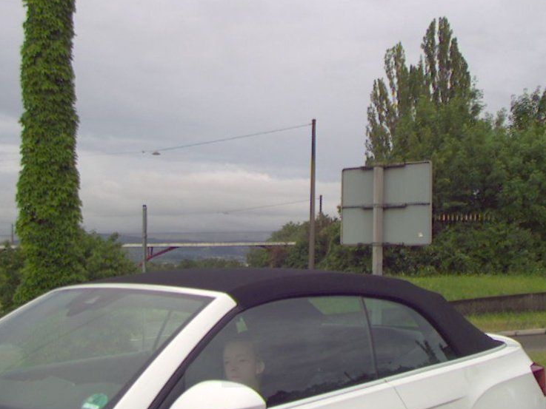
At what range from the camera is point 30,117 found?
46.8 ft

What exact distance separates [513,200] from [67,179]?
2411 cm

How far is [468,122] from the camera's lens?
35.9 m

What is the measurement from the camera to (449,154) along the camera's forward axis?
35.5 metres

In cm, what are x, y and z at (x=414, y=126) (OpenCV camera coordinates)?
(760, -396, 4070)

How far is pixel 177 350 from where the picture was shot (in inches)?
151

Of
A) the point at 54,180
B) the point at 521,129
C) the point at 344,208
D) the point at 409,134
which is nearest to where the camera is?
the point at 54,180

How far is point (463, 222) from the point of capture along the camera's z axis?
1349 inches

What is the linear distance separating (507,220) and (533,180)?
1.98 metres

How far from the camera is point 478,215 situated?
112 ft

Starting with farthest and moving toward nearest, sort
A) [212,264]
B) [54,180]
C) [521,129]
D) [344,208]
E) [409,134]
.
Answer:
[409,134] → [521,129] → [344,208] → [54,180] → [212,264]

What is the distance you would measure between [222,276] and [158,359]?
126 cm

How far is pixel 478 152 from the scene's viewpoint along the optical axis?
33.6 metres

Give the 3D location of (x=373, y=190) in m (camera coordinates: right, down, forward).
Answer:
(1.94, -0.25, 14.64)

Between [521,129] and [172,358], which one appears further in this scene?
[521,129]

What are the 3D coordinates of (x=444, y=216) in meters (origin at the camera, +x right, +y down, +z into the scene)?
(7.94, 0.56, 34.78)

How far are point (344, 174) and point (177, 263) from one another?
12.0m

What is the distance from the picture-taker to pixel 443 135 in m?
38.8

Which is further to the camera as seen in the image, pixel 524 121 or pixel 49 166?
pixel 524 121

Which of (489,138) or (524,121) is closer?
(489,138)

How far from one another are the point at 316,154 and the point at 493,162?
11465mm

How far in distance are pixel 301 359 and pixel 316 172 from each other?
39.4 meters

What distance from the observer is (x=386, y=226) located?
1435cm
